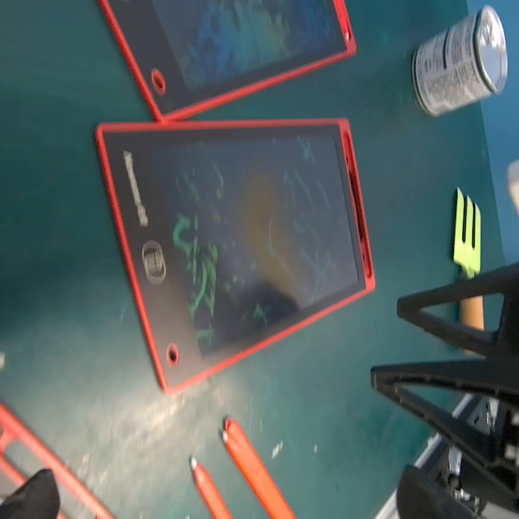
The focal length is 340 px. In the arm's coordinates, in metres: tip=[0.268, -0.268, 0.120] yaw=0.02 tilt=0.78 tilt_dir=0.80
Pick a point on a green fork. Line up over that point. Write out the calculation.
Green fork: pixel (465, 234)
Where the gripper would land: (112, 391)
Gap right in the image ≈ 0.421 m
Gap up in the image ≈ 0.116 m
Image right, in the arm's axes = (cos(yaw), sin(yaw)) = (cos(0.02), sin(0.02)) = (1.000, 0.020)
Image up, in the arm's axes = (-sin(yaw), cos(yaw)) = (-0.020, 1.000)
Move = gap right · image right + gap up · image up = 0.421 · (1.000, 0.020) + 0.116 · (-0.020, 1.000) = (0.419, 0.124) m
Goal = tip + move = (0.268, -0.268) + (0.419, 0.124) = (0.687, -0.144) m
Length of the move = √(0.419² + 0.124²) = 0.437 m
Already lined up (within 0.02 m)? 0.437 ≥ 0.02, so no
